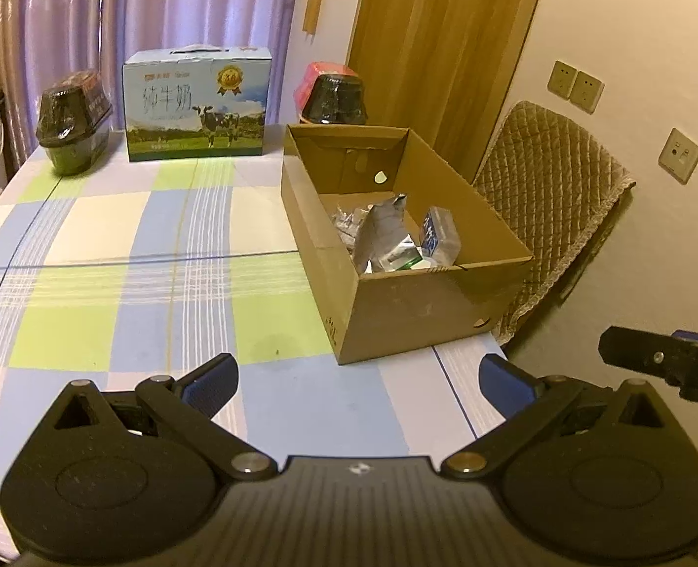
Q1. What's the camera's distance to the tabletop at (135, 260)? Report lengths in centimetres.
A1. 43.9

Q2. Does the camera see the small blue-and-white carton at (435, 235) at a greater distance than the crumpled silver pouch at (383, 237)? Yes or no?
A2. yes

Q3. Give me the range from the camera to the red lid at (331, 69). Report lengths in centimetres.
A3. 62.3

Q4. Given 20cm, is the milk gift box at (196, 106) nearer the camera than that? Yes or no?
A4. no

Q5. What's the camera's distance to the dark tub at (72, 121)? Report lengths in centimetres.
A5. 46.1

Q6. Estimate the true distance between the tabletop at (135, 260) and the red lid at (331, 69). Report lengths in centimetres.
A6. 49.2

